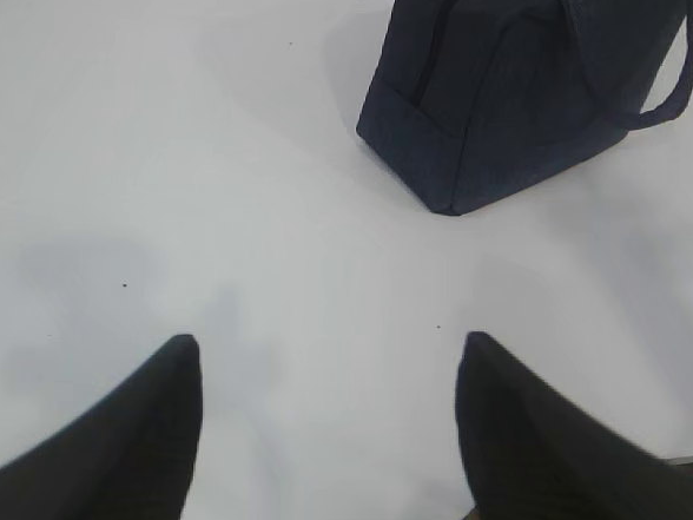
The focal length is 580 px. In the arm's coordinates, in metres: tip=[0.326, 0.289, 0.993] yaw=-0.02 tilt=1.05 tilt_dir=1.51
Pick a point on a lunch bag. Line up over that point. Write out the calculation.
Lunch bag: pixel (519, 76)
Going straight down, the gripper lands: below the image
Offset right in the image ≈ 0.134 m
Offset up in the image ≈ 0.266 m
Image right, in the arm's axes = (cos(yaw), sin(yaw)) = (cos(-0.02), sin(-0.02)) = (1.000, -0.020)
Image up, in the arm's axes = (-sin(yaw), cos(yaw)) = (0.020, 1.000)
Move = offset right × image right + offset up × image up = 0.134 × (1.000, -0.020) + 0.266 × (0.020, 1.000) = (0.139, 0.263) m
Goal = tip + move = (0.326, 0.289) + (0.139, 0.263) = (0.465, 0.552) m
Distance to move = √(0.139² + 0.263²) = 0.297 m
Lined up before moving (within 0.02 m)? 0.297 ≥ 0.02, so no
